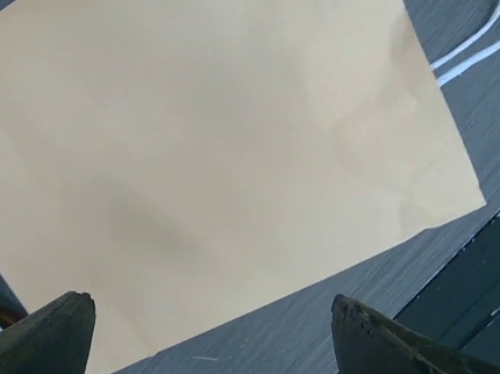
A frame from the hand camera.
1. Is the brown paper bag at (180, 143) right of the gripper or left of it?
Left
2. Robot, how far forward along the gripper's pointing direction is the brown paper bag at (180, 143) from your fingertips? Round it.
12cm
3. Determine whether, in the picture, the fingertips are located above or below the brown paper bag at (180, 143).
Below
